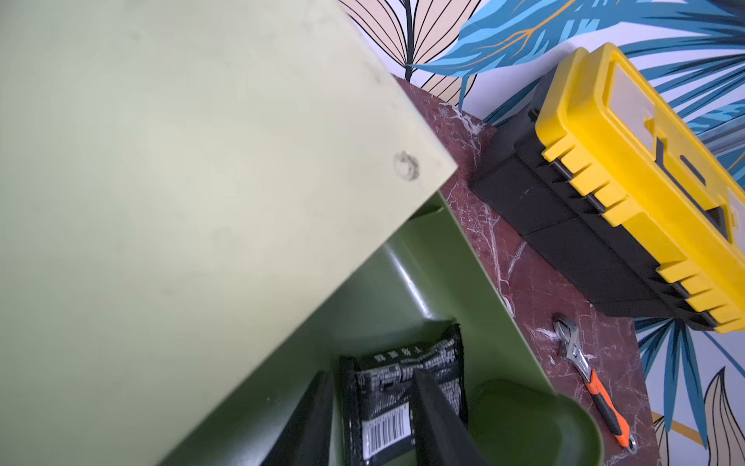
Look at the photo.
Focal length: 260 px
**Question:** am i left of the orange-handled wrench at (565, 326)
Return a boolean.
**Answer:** True

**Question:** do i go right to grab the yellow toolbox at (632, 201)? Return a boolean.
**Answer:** True

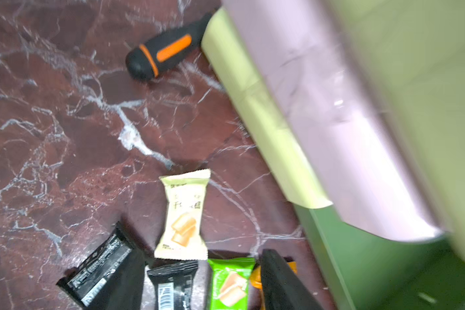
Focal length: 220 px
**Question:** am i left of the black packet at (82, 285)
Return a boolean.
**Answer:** False

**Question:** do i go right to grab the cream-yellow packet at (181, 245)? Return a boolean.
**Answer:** False

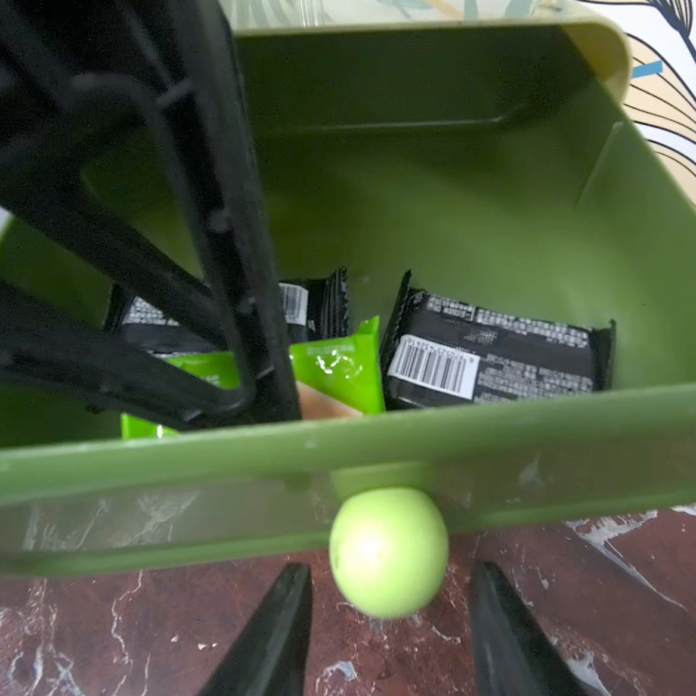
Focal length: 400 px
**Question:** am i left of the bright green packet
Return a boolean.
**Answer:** False

